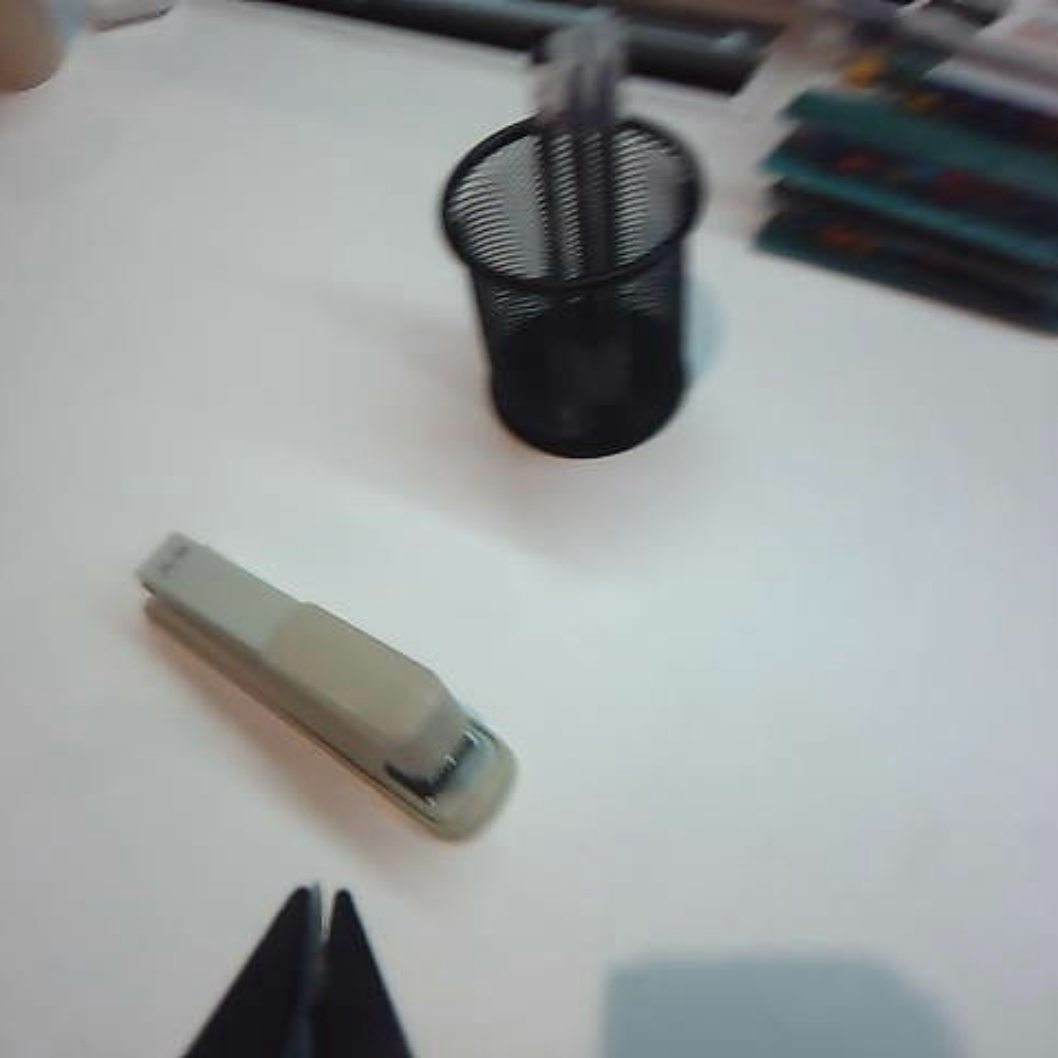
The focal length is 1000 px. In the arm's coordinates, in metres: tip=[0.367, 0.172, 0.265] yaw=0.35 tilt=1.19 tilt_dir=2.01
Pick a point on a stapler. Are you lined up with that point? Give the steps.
Stapler: pixel (327, 686)
Spot straight below the gripper: below the picture
Error right in the picture ~ -0.057 m
Error up in the picture ~ 0.115 m
Picture right, in the arm's axes = (cos(yaw), sin(yaw)) = (cos(0.35), sin(0.35)) = (0.939, 0.343)
Picture up, in the arm's axes = (-sin(yaw), cos(yaw)) = (-0.343, 0.939)
Move = error right * picture right + error up * picture up = -0.057 * (0.939, 0.343) + 0.115 * (-0.343, 0.939) = (-0.093, 0.088) m
New position = tip + move = (0.367, 0.172) + (-0.093, 0.088) = (0.274, 0.260) m
Distance to move = sqrt((-0.093)**2 + 0.088**2) = 0.128 m
Lined up (within 0.02 m)? 0.128 >= 0.02, so no
